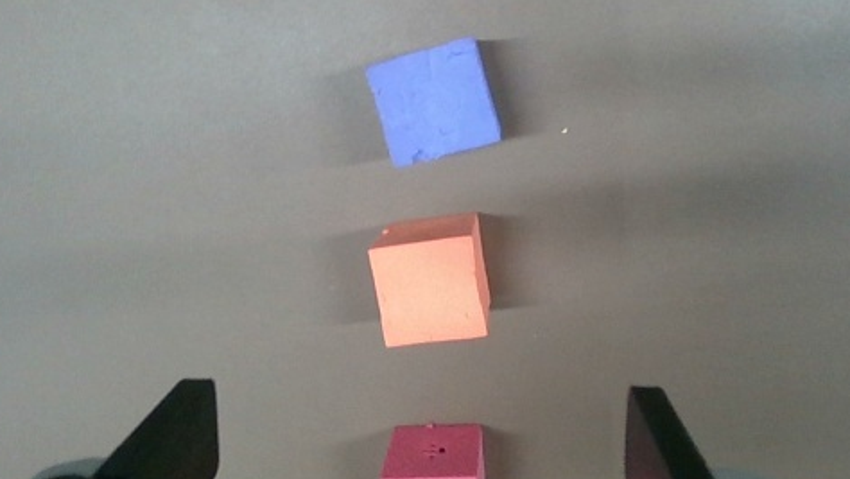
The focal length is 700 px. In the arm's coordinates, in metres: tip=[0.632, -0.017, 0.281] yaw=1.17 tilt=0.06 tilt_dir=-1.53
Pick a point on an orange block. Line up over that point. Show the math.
Orange block: at (431, 280)
Spot straight below the gripper: (473, 214)
Gap right in the picture ≈ -0.022 m
Gap up in the picture ≈ -0.030 m
Picture right, in the arm's axes = (cos(yaw), sin(yaw)) = (cos(1.17), sin(1.17)) = (0.390, 0.921)
Picture up, in the arm's axes = (-sin(yaw), cos(yaw)) = (-0.921, 0.390)
Move = gap right · picture right + gap up · picture up = -0.022 · (0.390, 0.921) + (-0.030) · (-0.921, 0.390) = (0.019, -0.032) m
Goal = tip + move = (0.632, -0.017) + (0.019, -0.032) = (0.651, -0.049) m
Distance to move = √(0.019² + (-0.032)²) = 0.037 m
Lined up before moving (within 0.02 m)? 0.037 ≥ 0.02, so no
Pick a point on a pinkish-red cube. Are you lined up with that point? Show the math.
Pinkish-red cube: at (434, 463)
Spot straight below the gripper: (473, 214)
Gap right in the picture ≈ -0.026 m
Gap up in the picture ≈ -0.153 m
Picture right, in the arm's axes = (cos(yaw), sin(yaw)) = (cos(1.17), sin(1.17)) = (0.390, 0.921)
Picture up, in the arm's axes = (-sin(yaw), cos(yaw)) = (-0.921, 0.390)
Move = gap right · picture right + gap up · picture up = -0.026 · (0.390, 0.921) + (-0.153) · (-0.921, 0.390) = (0.131, -0.084) m
Goal = tip + move = (0.632, -0.017) + (0.131, -0.084) = (0.763, -0.101) m
Distance to move = √(0.131² + (-0.084)²) = 0.156 m
Lined up (within 0.02 m)? 0.156 ≥ 0.02, so no
